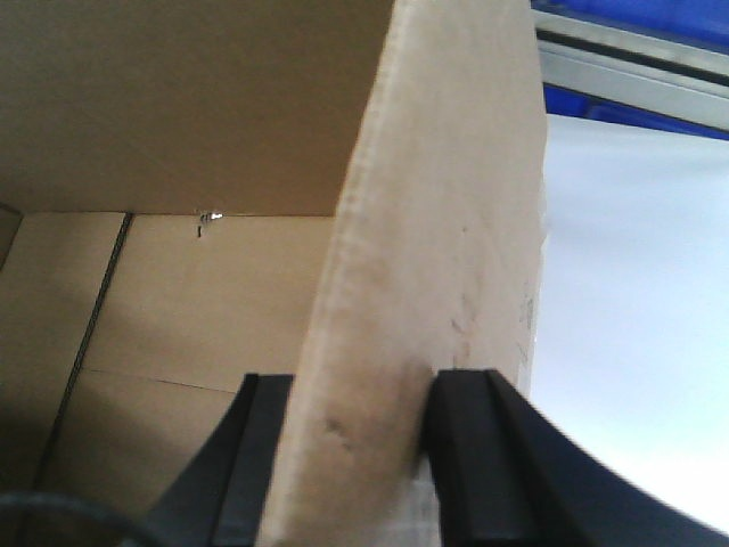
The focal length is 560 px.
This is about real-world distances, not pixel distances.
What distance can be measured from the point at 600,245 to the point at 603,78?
0.502 feet

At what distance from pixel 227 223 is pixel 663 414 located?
328mm

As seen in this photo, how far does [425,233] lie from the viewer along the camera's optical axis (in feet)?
0.317

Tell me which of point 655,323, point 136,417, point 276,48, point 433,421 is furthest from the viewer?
point 655,323

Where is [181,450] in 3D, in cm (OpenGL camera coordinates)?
(-10.9, -11.8, -34.2)

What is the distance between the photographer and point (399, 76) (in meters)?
0.089

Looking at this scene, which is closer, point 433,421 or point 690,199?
point 433,421

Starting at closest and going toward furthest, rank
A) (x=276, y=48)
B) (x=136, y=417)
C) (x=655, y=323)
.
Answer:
(x=276, y=48), (x=136, y=417), (x=655, y=323)

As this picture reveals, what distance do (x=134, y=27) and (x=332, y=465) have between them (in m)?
0.208

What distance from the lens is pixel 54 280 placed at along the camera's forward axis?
42.4 centimetres

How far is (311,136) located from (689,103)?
0.366 metres

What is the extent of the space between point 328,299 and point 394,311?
0.014m

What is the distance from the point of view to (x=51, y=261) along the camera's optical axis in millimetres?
432

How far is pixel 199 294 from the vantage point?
38.0 cm

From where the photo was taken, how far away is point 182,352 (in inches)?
14.49

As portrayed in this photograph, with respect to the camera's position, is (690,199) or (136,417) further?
(690,199)

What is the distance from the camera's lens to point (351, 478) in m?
0.075

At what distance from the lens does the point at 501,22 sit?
0.133m

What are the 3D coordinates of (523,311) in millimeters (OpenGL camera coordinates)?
(71, -25, -251)

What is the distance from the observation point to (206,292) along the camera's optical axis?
380mm

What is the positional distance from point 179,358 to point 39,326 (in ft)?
0.408

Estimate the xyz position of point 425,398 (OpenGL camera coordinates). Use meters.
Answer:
(0.011, -0.025, -0.099)

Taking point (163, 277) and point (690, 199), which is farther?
point (690, 199)
